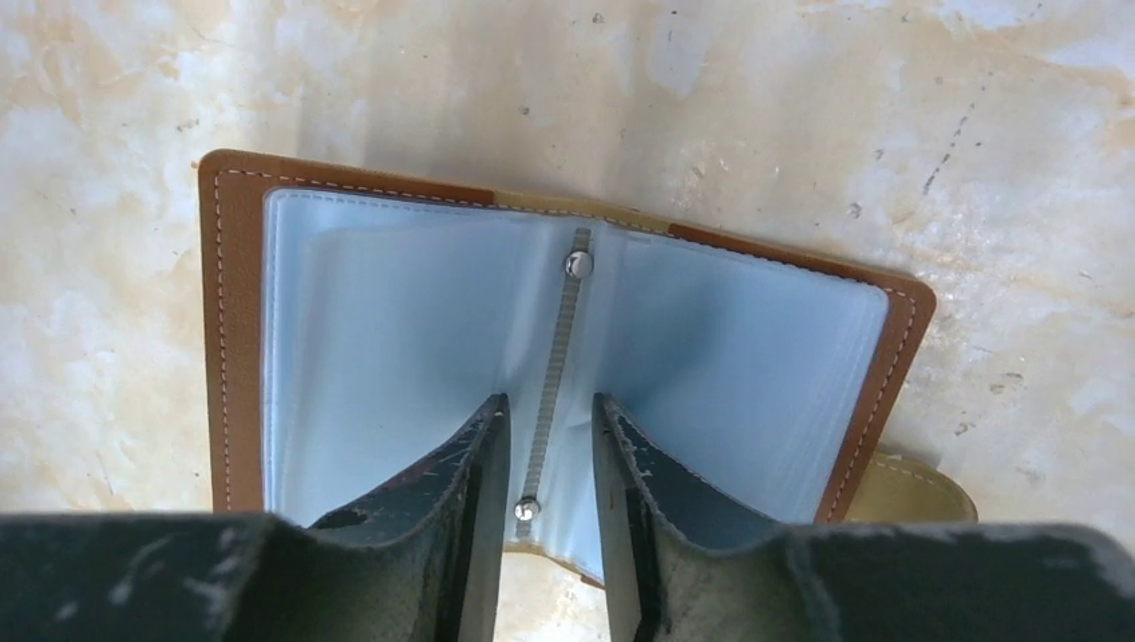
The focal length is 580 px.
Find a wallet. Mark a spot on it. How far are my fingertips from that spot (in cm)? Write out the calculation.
Where the fingertips would meet: pixel (552, 405), depth ~ 14.9 cm
Wallet: pixel (415, 294), depth ~ 13.5 cm
Ahead = object depth - fingertip depth = 13.5 - 14.9 = -1.4 cm
Right of the fingertips ~ -3.1 cm
Down from the fingertips ~ -2.7 cm
Total distance = sqrt(ahead**2 + right**2 + down**2) = sqrt((-1.4)**2 + (-3.1)**2 + (-2.7)**2) = 4.3 cm
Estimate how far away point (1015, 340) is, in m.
0.122
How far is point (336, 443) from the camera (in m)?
0.143
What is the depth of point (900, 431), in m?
0.133
